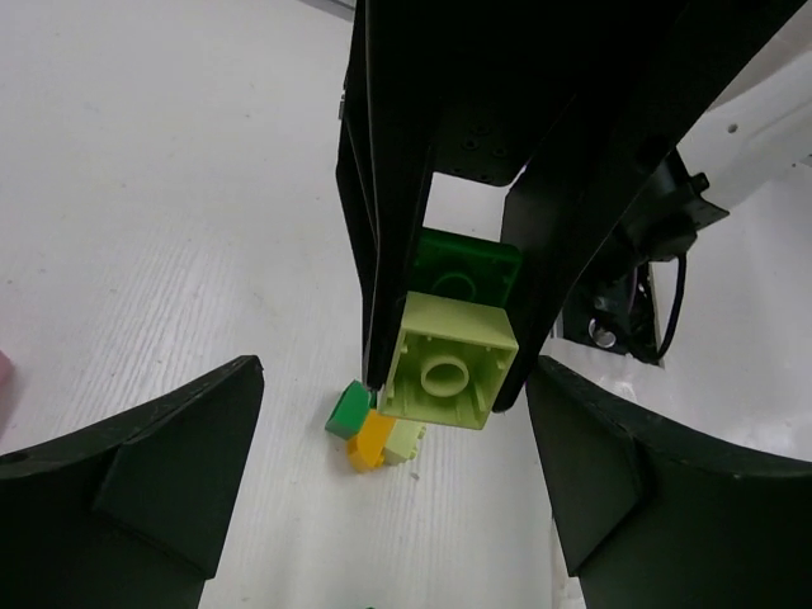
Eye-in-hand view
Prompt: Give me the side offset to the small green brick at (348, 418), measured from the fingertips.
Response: 1.4in to the left

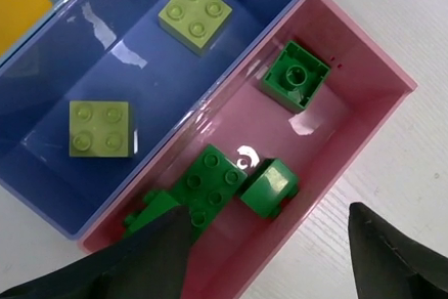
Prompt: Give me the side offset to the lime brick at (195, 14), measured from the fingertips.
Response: 1.8in to the left

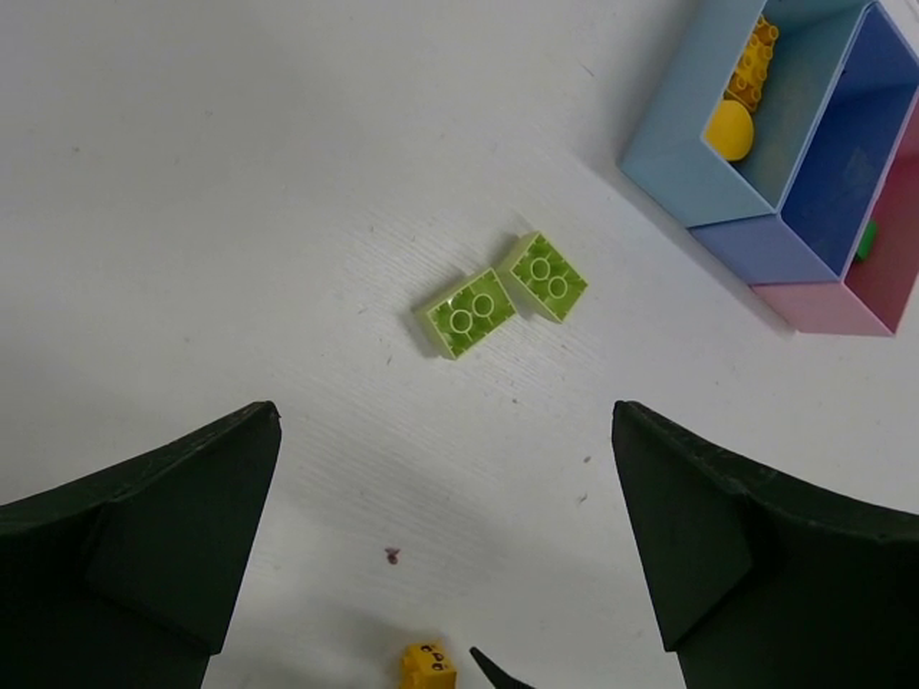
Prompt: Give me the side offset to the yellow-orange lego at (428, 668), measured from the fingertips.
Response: 0.5in to the left

